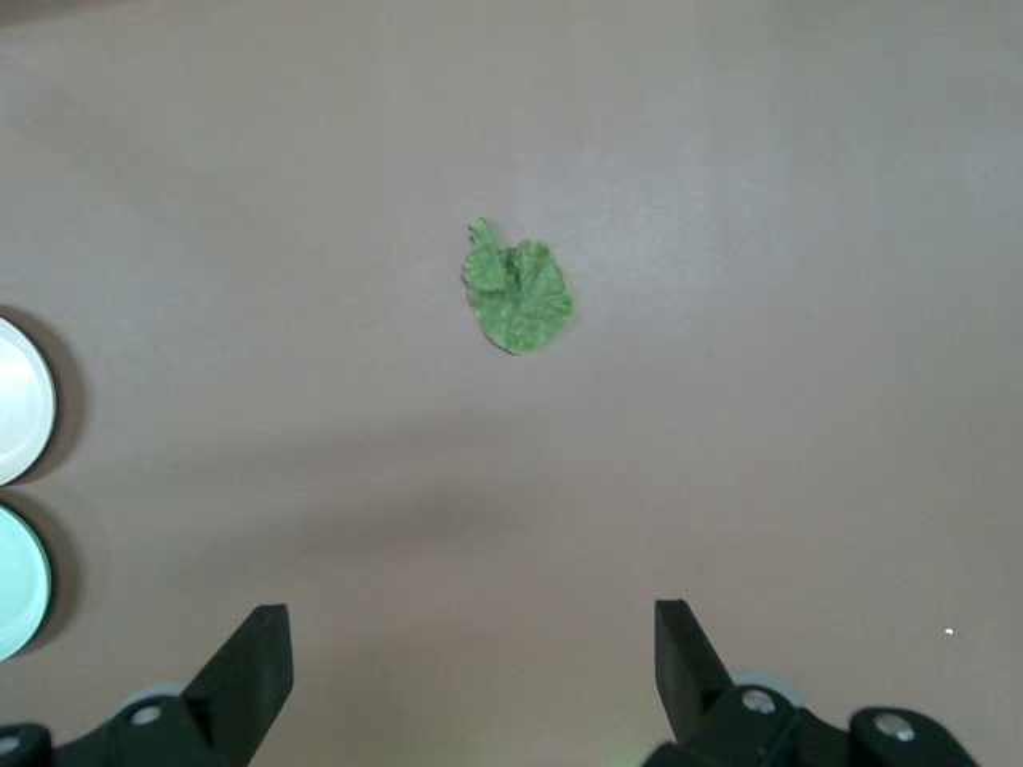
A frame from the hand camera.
What's the distance from my viewpoint to the crinkled green lettuce at 518,294? [millimetres] No need to be exact. Use a full sentence. -> The z-distance from the camera to the crinkled green lettuce at 518,294 is 651 millimetres.
Jaw opening for the crinkled green lettuce at 518,294? [millimetres] No need to be exact. Use a full sentence. -> A grasp on the crinkled green lettuce at 518,294 requires a jaw opening of about 100 millimetres.
In this picture, how far from the camera is the cream plate at 19,401? [millimetres] No need to be exact. Use a full sentence. -> Measured from the camera, the cream plate at 19,401 is 644 millimetres away.
